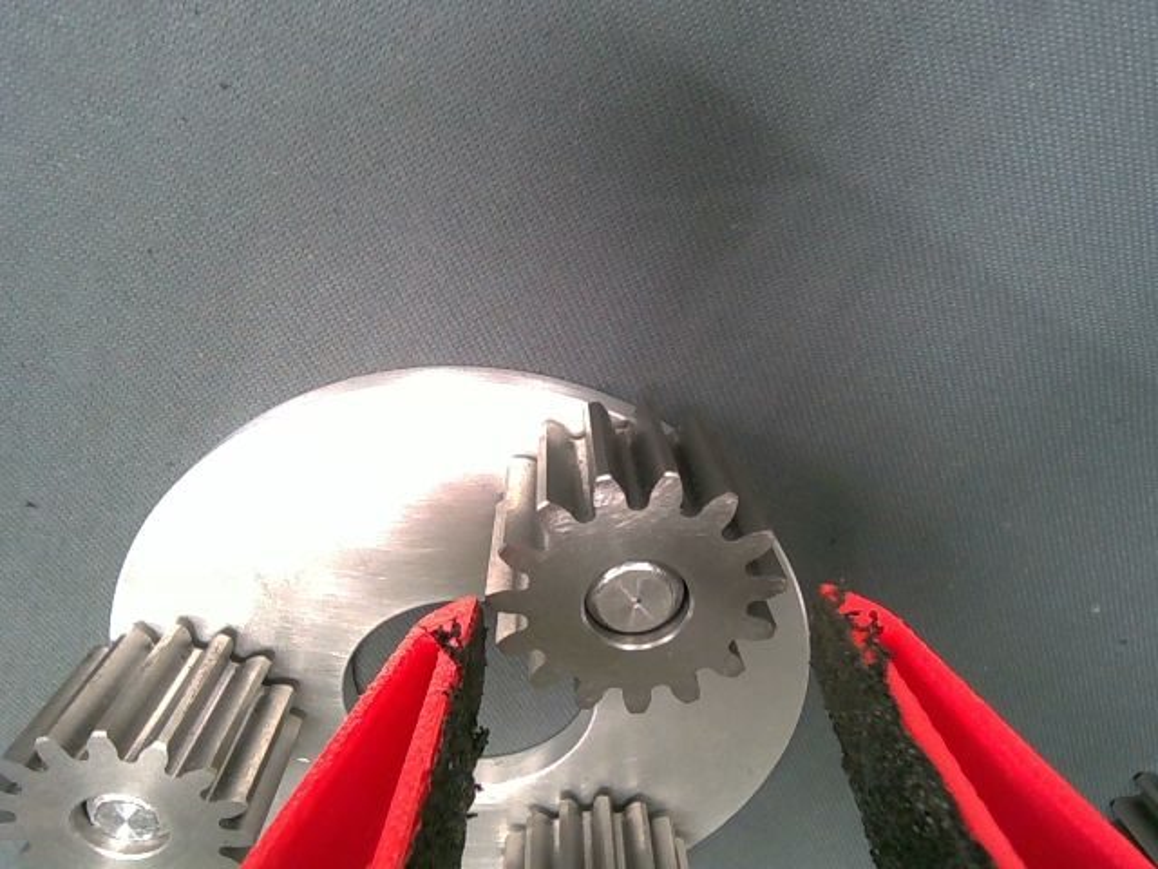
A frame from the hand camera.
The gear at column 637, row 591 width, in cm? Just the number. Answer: 4.0
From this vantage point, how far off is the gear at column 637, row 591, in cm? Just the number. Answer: 9.5
